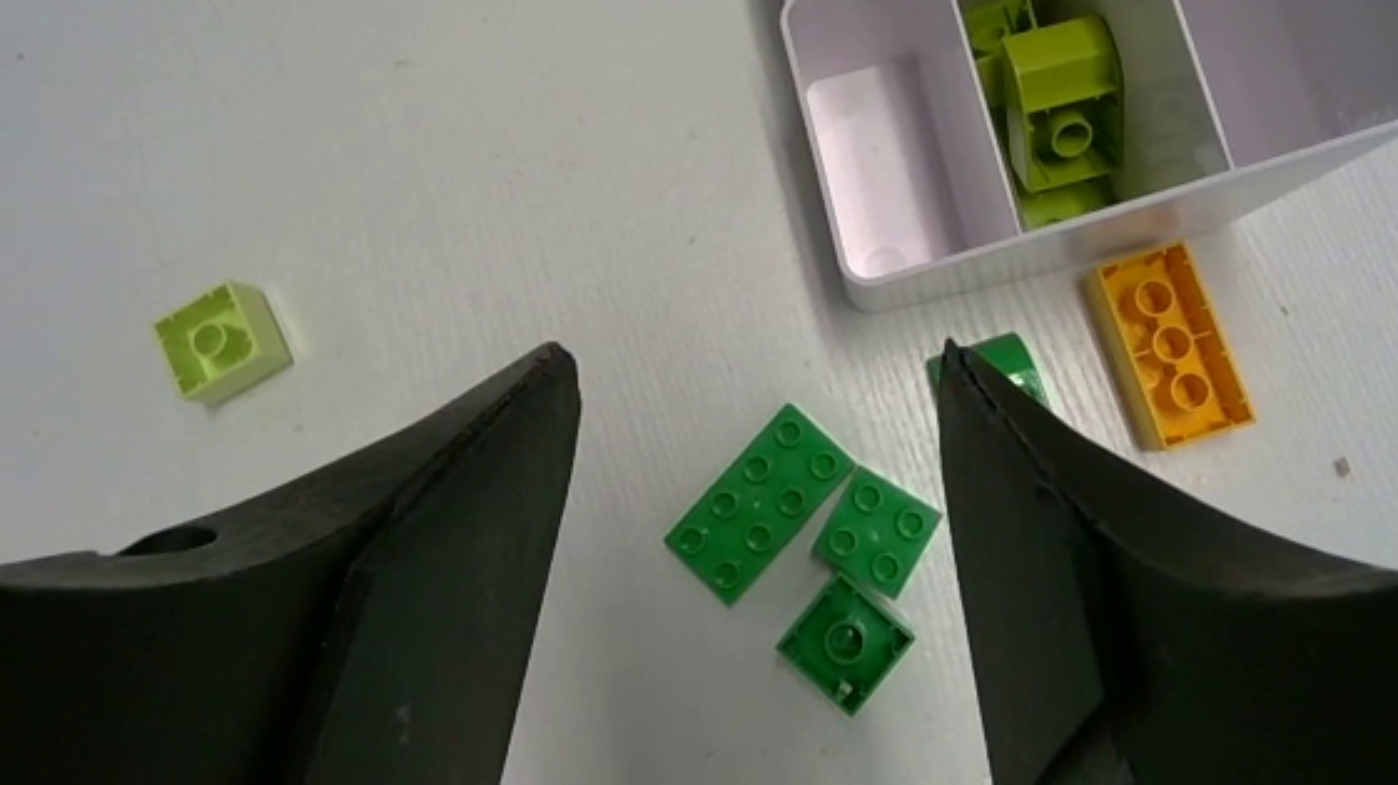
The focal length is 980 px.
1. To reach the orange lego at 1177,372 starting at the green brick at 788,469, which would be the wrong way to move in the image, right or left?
left
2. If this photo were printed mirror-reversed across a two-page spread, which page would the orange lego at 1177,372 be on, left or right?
left
